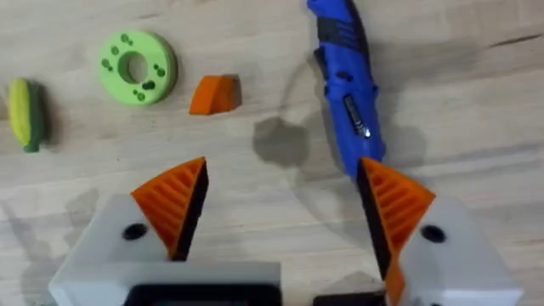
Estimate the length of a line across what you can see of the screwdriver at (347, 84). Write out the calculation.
Physical span ≈ 4.8 cm
Edges: (325, 90), (372, 79)
Span in pixels = √((372 - 325)² + (90 - 79)²) = 48 px
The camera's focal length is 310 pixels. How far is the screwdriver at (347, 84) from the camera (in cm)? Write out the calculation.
Depth = focal length × physical span / span in pixels = 310 × 4.8 / 48 = 31.0 cm
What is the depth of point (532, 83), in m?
0.33
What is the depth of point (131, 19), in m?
0.37
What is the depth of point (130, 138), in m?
0.40
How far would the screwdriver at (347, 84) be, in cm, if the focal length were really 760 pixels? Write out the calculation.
Depth = focal length × physical span / span in pixels = 760 × 4.8 / 48 = 76.0 cm
